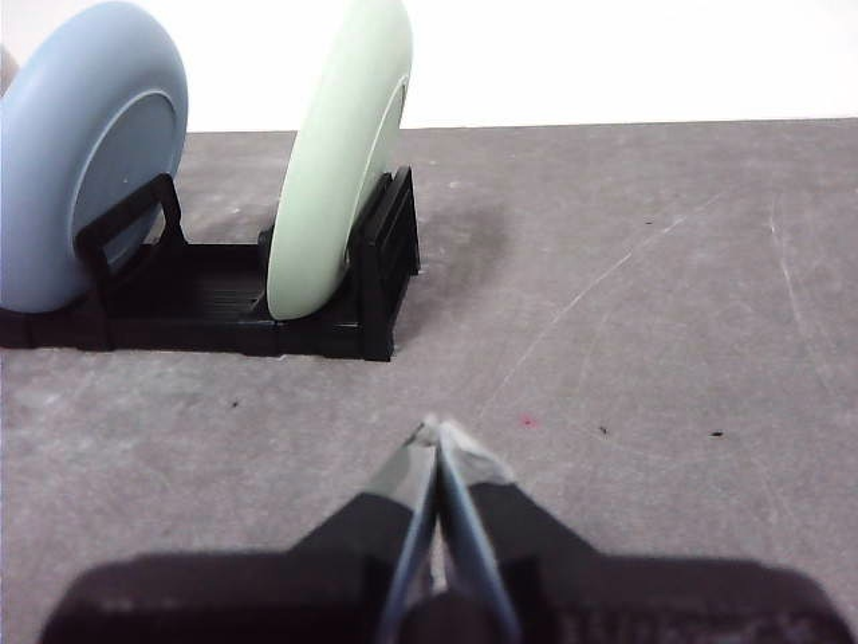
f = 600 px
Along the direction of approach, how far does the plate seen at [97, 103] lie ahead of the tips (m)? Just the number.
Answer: 0.215
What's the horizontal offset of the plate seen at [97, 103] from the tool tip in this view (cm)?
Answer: 17.5 to the left
